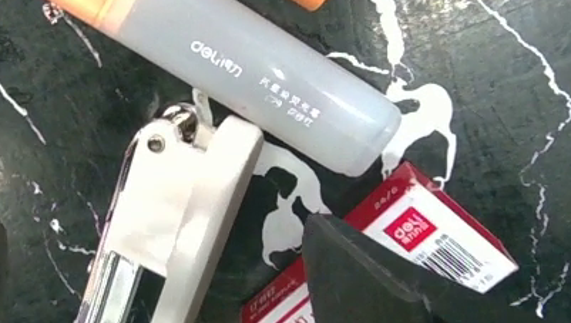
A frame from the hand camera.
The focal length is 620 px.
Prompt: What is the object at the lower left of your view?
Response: A white stapler

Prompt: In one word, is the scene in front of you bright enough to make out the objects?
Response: Yes

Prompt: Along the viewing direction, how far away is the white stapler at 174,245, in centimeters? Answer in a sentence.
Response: That's 16.3 centimeters.

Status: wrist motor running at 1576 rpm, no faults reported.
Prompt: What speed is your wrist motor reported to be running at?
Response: 1576 rpm

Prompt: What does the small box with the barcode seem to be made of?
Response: Thin cardboard

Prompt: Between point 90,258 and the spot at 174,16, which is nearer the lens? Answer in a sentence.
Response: The spot at 174,16 is closer to the camera.

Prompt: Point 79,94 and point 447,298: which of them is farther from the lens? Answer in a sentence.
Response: The more distant is point 79,94.

